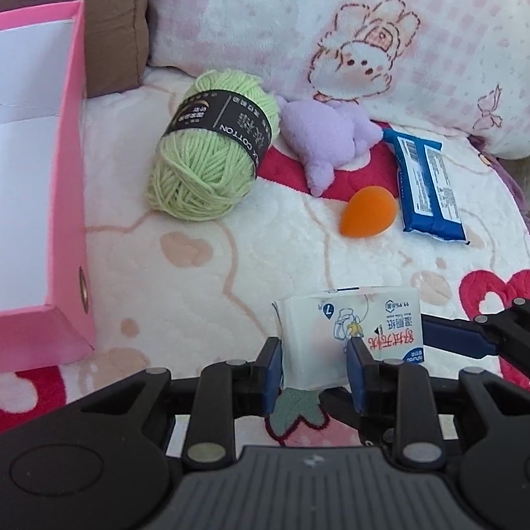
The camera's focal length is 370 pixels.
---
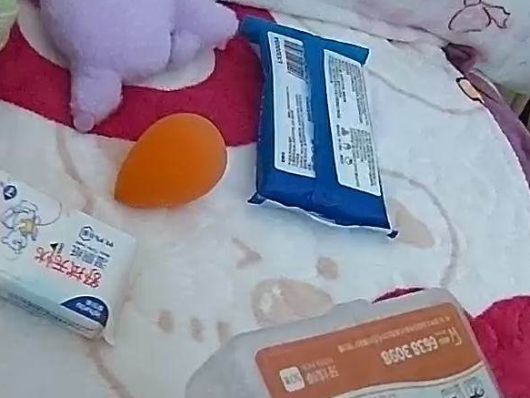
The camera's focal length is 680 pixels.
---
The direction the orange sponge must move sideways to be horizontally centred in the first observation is left.
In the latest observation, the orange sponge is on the left.
